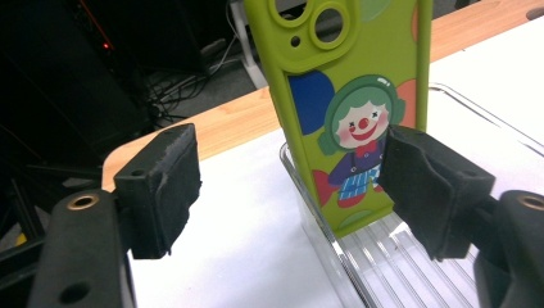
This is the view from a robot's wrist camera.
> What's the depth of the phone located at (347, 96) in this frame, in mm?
It's roughly 130 mm from the lens.
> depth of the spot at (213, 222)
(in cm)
21.0 cm.
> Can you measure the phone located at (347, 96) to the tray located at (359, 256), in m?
Around 0.100 m.
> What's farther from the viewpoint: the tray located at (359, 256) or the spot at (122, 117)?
My answer is the spot at (122, 117).
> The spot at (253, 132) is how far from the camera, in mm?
Its depth is about 296 mm.
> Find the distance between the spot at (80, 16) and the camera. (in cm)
Somewhere near 135.3 cm.
